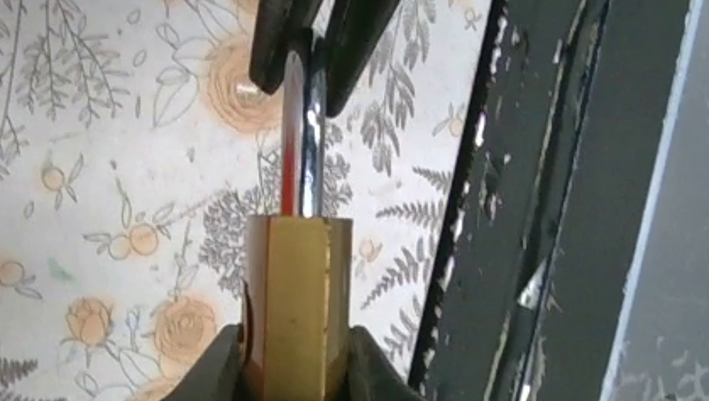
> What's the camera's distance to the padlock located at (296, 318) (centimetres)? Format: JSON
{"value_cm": 10.3}
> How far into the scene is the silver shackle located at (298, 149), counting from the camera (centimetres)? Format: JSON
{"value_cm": 11.5}
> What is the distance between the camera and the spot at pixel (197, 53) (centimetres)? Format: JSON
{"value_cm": 29.1}
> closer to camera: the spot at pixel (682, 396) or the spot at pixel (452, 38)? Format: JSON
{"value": "spot at pixel (452, 38)"}
